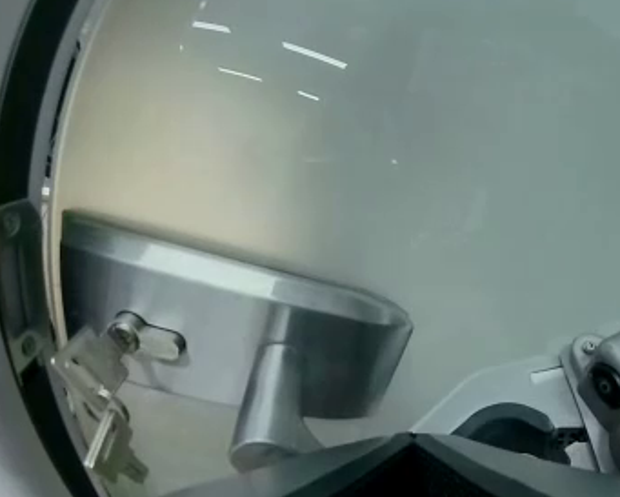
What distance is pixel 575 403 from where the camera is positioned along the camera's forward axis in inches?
2.54

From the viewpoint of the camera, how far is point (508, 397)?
84 mm

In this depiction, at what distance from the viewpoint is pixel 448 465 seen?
0.057 m

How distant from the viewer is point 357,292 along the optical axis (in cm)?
12.7

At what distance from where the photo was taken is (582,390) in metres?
0.061

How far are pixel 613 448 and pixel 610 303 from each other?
0.135m

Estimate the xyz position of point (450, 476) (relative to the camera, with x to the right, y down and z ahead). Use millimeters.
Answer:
(36, 67, 56)

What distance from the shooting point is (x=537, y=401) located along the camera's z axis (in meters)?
0.076

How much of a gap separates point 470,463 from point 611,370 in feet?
0.204

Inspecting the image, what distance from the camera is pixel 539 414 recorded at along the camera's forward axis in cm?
7.2

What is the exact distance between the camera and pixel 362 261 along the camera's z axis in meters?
0.124

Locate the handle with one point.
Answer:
(224, 304)

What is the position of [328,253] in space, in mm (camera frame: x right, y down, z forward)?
(8, 2, 124)

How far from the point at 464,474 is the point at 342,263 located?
9.5 centimetres
